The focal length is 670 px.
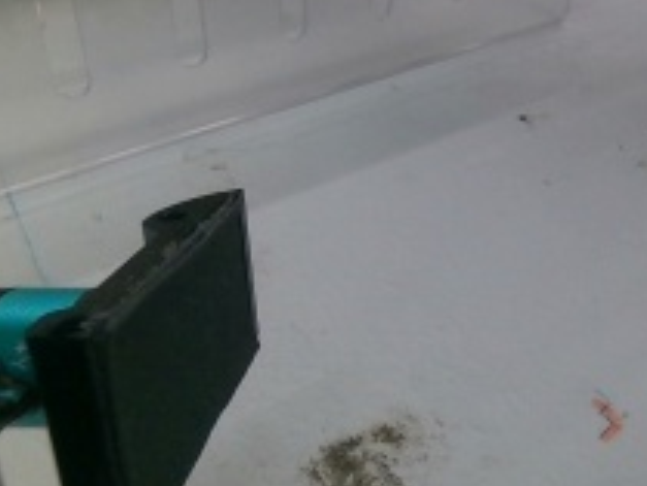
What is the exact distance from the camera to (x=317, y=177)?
0.236 meters

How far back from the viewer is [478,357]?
0.168m

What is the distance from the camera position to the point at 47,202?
239 millimetres

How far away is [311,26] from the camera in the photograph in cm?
26.3

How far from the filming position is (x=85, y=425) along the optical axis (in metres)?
0.069

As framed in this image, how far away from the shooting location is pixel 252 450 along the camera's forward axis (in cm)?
15.7

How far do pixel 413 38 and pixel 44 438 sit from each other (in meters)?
0.206

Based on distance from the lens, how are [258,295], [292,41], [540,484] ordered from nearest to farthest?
[540,484] < [258,295] < [292,41]

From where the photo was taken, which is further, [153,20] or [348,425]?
[153,20]

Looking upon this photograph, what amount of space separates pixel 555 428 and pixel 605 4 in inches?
11.08

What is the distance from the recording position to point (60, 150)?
0.810 ft

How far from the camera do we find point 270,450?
0.156 metres

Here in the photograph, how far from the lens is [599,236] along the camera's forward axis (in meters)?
0.197

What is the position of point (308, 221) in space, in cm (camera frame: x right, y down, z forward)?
(-0.4, -0.7, 21.7)

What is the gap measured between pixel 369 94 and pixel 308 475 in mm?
173

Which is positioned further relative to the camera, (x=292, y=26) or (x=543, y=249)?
(x=292, y=26)

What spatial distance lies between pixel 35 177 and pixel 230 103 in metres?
0.070

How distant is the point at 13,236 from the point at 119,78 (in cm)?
6.1

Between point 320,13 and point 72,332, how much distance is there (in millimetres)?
218

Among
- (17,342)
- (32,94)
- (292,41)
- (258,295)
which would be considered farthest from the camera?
(292,41)

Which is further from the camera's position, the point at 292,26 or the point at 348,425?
the point at 292,26

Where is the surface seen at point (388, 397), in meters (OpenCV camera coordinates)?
(0.016, 0.037, 0.162)

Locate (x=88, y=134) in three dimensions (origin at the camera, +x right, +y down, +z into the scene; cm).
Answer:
(-7.9, -3.8, 24.9)
